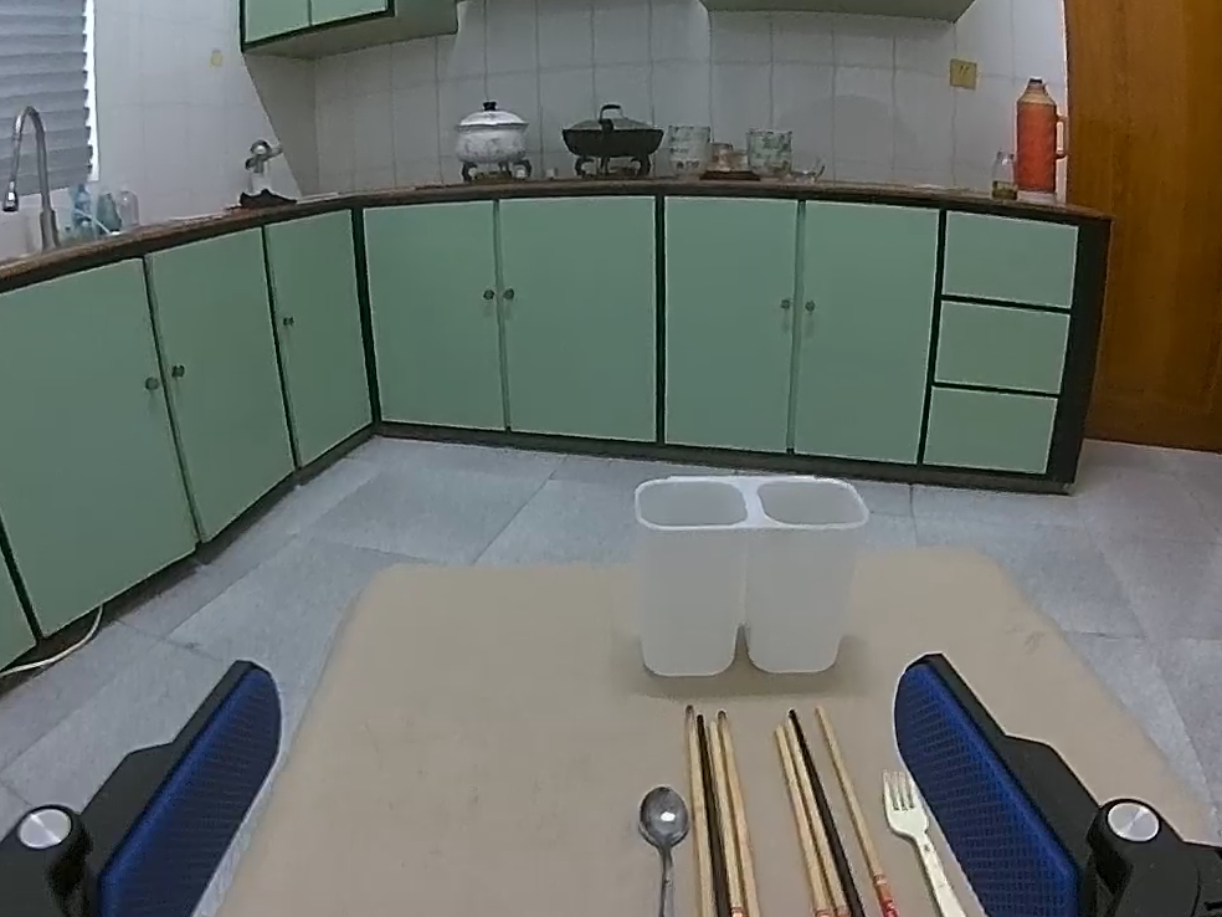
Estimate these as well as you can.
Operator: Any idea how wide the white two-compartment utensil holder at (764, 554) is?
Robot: 138 millimeters
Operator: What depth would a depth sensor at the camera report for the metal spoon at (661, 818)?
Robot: 379 millimeters
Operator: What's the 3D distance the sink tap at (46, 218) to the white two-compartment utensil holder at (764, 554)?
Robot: 1862 millimeters
